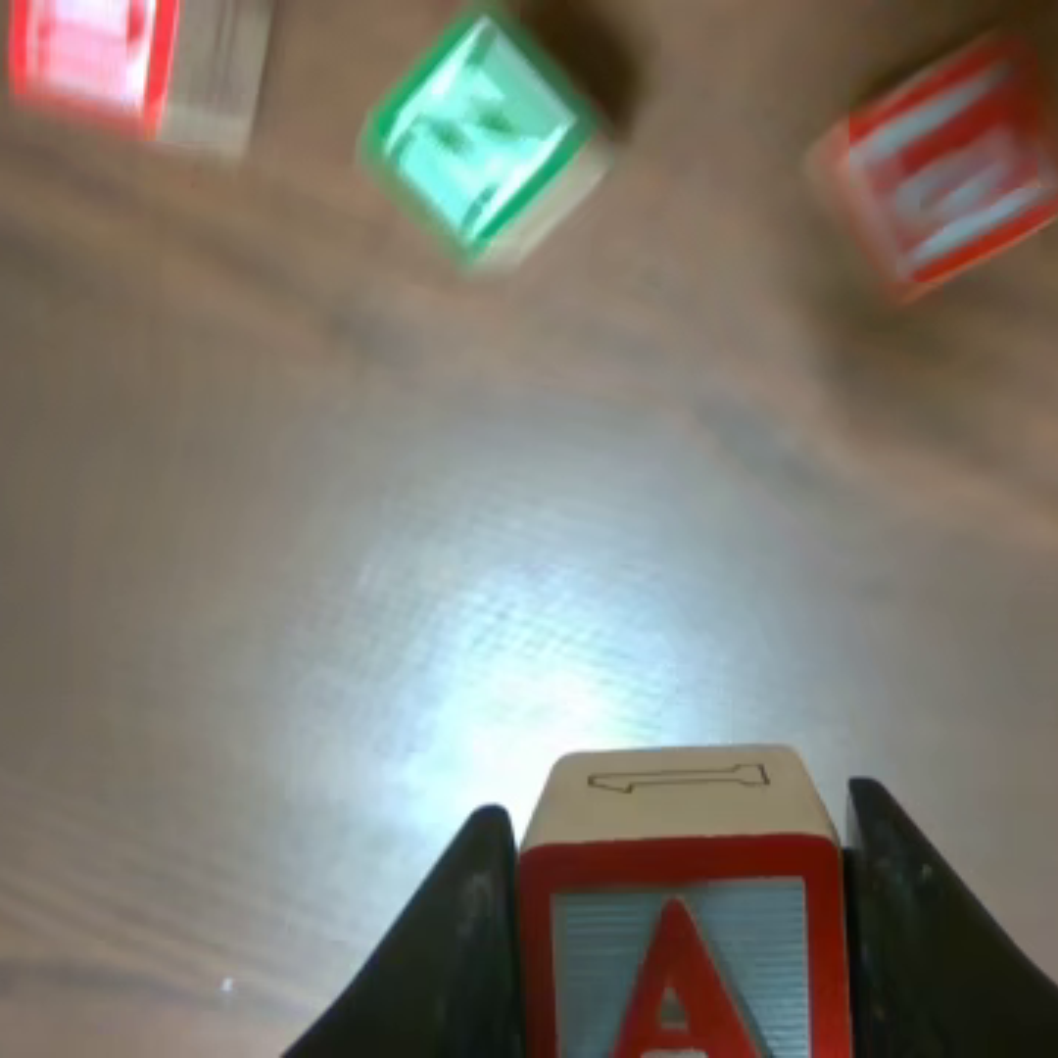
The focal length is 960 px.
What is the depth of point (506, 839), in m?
0.086
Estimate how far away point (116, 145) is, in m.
0.200
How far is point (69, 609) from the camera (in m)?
0.231
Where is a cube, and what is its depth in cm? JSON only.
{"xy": [480, 142], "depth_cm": 16.1}
